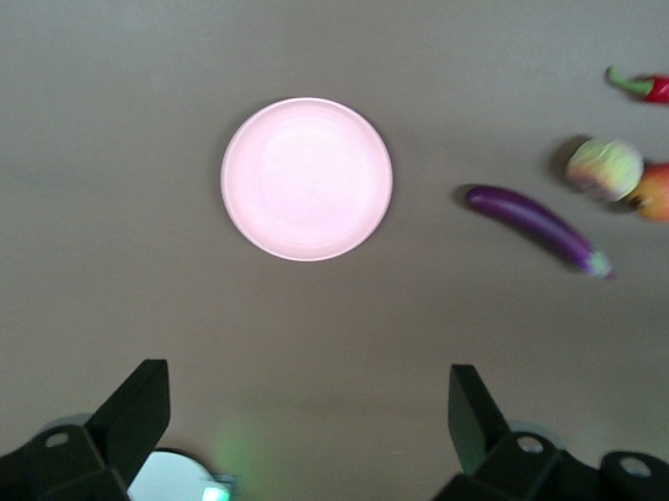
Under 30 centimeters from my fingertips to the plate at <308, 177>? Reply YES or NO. NO
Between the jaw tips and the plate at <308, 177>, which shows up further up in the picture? the plate at <308, 177>
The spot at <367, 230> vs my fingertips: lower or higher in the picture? higher
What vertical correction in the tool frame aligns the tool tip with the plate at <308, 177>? up: 6.7 centimeters
